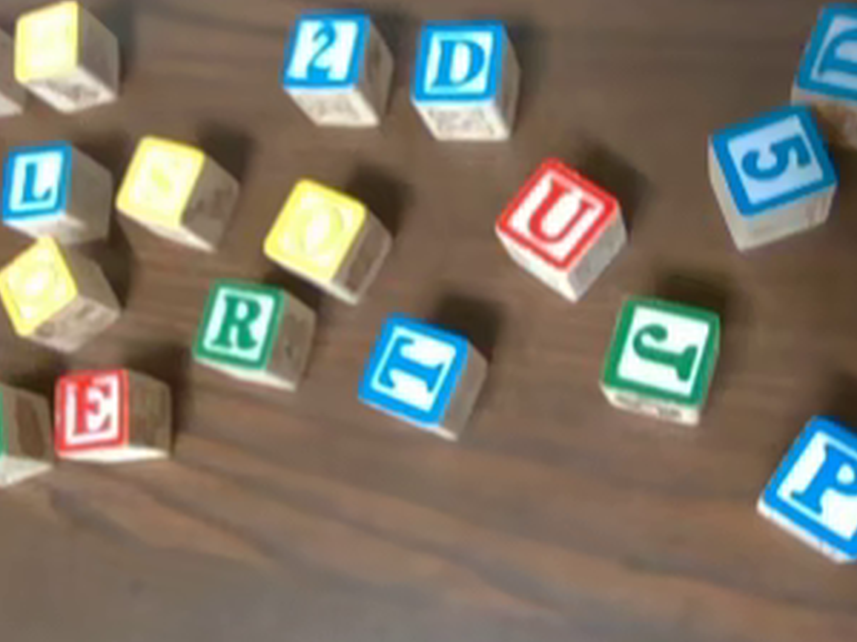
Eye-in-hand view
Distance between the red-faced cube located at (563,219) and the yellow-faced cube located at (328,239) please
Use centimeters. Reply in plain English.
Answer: They're about 8.2cm apart.
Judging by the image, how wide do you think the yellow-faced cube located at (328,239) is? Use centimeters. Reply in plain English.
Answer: Best guess: 3.9cm.
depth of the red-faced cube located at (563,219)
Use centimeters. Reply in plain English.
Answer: I'd estimate 29.9cm.
